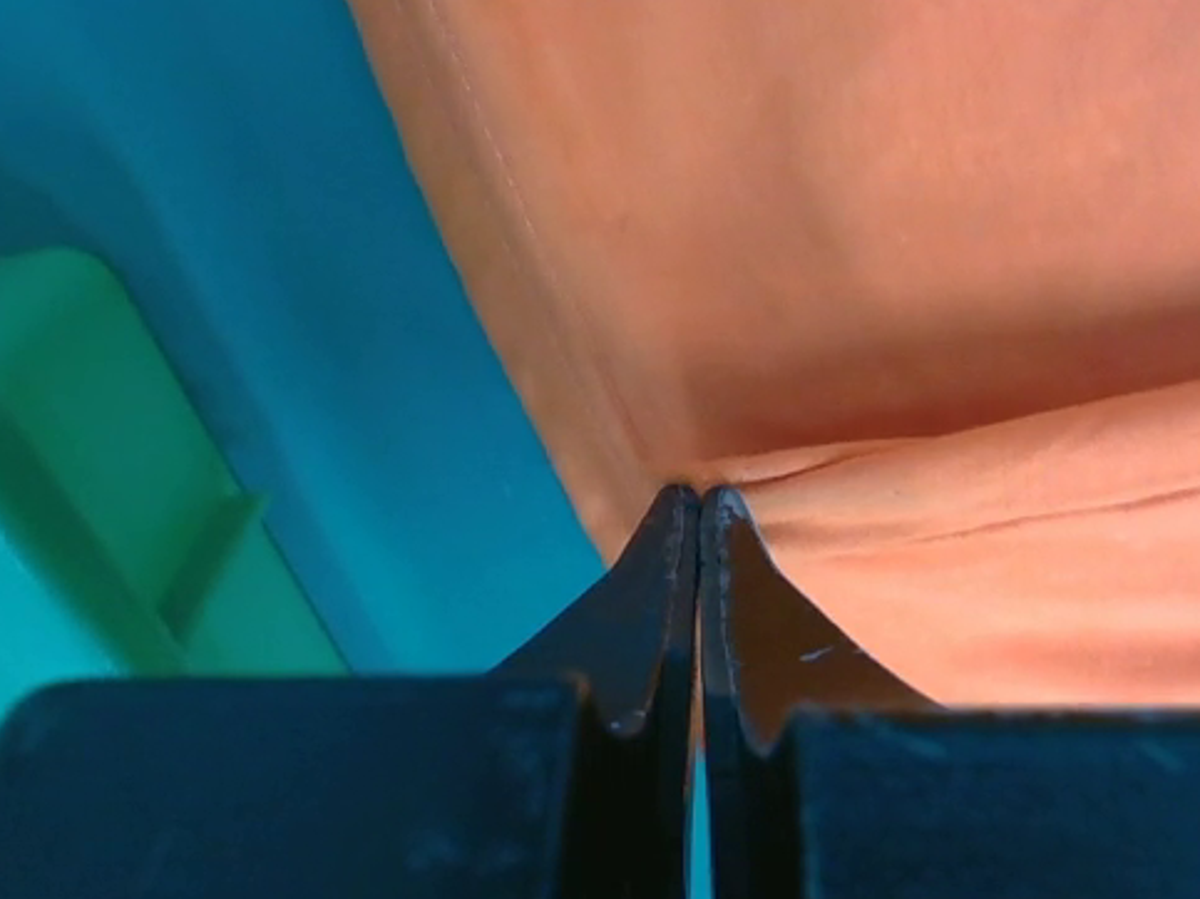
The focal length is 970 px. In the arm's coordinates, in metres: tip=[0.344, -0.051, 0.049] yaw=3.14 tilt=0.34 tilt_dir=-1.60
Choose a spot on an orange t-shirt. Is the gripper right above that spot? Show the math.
Orange t-shirt: at (955, 237)
Where the gripper would land: (700, 417)
Offset right in the image ≈ 0.041 m
Offset up in the image ≈ 0.035 m
Image right, in the arm's axes = (cos(yaw), sin(yaw)) = (cos(3.14), sin(3.14)) = (-1.000, 0.002)
Image up, in the arm's axes = (-sin(yaw), cos(yaw)) = (-0.002, -1.000)
Move = offset right * image right + offset up * image up = 0.041 * (-1.000, 0.002) + 0.035 * (-0.002, -1.000) = (-0.041, -0.035) m
Goal = tip + move = (0.344, -0.051) + (-0.041, -0.035) = (0.303, -0.086) m
Distance to move = sqrt((-0.041)^2 + (-0.035)^2) = 0.054 m
Lined up (within 0.02 m)? 0.054 >= 0.02, so no
